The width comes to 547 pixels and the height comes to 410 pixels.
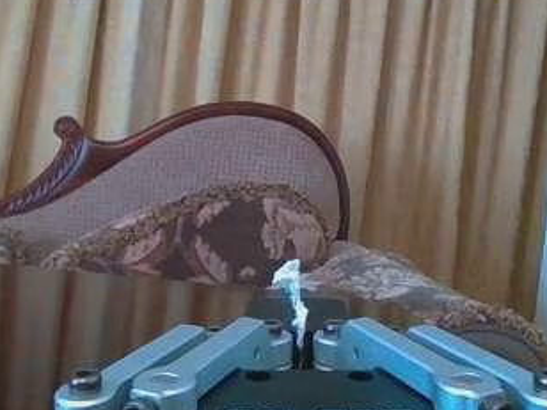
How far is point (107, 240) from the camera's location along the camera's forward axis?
1.645 m

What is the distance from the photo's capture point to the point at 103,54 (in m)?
2.321

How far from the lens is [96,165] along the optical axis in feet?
6.152

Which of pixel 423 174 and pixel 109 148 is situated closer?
pixel 109 148

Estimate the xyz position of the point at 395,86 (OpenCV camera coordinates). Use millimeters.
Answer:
(449, -444, 2557)

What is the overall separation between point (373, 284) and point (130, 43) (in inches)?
51.66

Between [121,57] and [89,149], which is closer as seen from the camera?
[89,149]

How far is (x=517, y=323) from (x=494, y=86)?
65.62 inches

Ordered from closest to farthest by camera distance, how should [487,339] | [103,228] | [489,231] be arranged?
[487,339], [103,228], [489,231]

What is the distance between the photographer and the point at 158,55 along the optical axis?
237.5 centimetres

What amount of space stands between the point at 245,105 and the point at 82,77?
0.693 metres

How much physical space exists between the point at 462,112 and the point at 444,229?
440 mm

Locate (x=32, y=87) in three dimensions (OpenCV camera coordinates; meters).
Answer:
(-0.815, -0.399, 2.310)

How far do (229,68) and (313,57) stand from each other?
0.308 metres

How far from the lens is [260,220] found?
65.91 inches

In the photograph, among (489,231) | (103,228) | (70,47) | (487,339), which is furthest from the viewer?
(489,231)

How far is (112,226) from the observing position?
1.679 meters

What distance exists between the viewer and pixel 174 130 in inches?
74.31

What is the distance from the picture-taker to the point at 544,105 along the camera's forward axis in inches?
105.01

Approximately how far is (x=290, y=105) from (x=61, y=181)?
3.079 ft

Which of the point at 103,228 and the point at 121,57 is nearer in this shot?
the point at 103,228

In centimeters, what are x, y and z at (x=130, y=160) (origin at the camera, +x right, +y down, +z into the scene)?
(-38.8, -12.3, 187.4)

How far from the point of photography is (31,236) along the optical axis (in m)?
1.752
